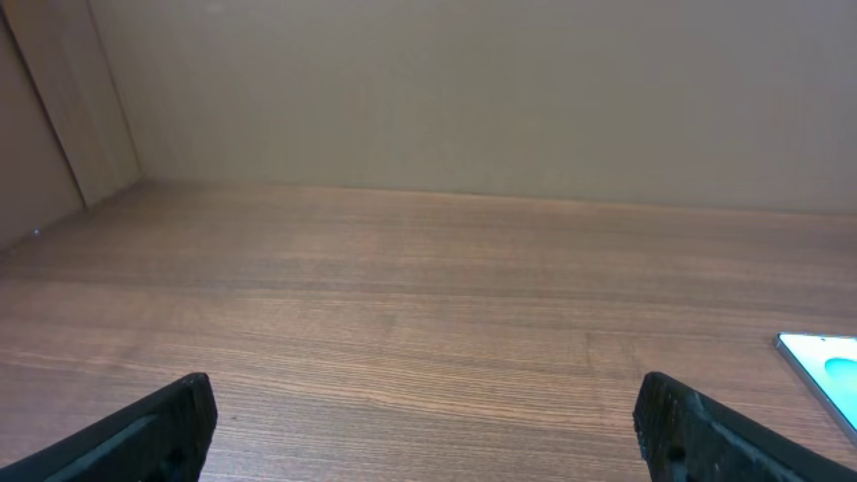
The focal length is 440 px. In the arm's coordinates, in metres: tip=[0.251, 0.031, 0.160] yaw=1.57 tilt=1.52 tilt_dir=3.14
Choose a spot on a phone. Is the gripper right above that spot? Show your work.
Phone: pixel (820, 355)
Going straight down, the gripper lands: below the picture
Gap right in the picture: about 0.312 m
Gap up in the picture: about 0.187 m
Picture right, in the arm's axes = (cos(yaw), sin(yaw)) = (cos(1.57), sin(1.57)) = (0.001, 1.000)
Picture up, in the arm's axes = (-sin(yaw), cos(yaw)) = (-1.000, 0.001)
Move = gap right * picture right + gap up * picture up = 0.312 * (0.001, 1.000) + 0.187 * (-1.000, 0.001) = (-0.187, 0.312) m
Target = tip + move = (0.251, 0.031) + (-0.187, 0.312) = (0.064, 0.343) m
Distance to move = sqrt((-0.187)^2 + 0.312^2) = 0.364 m
Lined up (within 0.02 m)? 0.364 >= 0.02, so no
